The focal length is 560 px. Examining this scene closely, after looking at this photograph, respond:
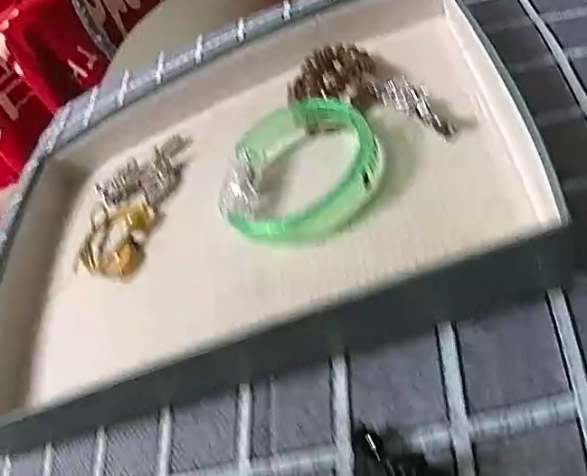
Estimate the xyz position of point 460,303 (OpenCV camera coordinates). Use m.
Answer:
(0.053, 0.021, 0.171)

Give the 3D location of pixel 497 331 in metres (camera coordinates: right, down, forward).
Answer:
(0.067, 0.030, 0.172)

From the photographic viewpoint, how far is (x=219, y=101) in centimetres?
35.1

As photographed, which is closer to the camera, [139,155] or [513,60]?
[513,60]

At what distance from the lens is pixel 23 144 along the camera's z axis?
88.3cm

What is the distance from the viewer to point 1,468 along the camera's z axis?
0.843 feet

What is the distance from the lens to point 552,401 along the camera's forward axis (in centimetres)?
14.8

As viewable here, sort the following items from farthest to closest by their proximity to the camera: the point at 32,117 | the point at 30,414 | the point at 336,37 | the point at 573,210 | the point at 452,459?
the point at 32,117, the point at 336,37, the point at 30,414, the point at 573,210, the point at 452,459

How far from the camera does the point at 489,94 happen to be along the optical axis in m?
0.238

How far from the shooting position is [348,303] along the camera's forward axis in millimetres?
167

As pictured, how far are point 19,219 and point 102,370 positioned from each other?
0.147m

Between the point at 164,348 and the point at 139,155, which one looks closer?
the point at 164,348

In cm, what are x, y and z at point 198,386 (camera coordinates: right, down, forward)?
(-3.7, 5.4, 20.2)

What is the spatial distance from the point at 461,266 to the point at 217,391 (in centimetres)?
10.5

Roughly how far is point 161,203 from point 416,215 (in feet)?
0.500

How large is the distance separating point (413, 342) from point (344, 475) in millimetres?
51

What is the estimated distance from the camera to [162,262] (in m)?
0.274

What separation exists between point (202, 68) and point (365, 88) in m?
0.114

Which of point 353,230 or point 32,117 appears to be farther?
point 32,117

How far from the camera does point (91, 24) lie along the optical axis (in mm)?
754

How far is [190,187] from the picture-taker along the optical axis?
0.994 feet

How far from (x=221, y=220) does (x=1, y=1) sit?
95.4cm

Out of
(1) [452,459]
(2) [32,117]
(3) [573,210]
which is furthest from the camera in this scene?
(2) [32,117]
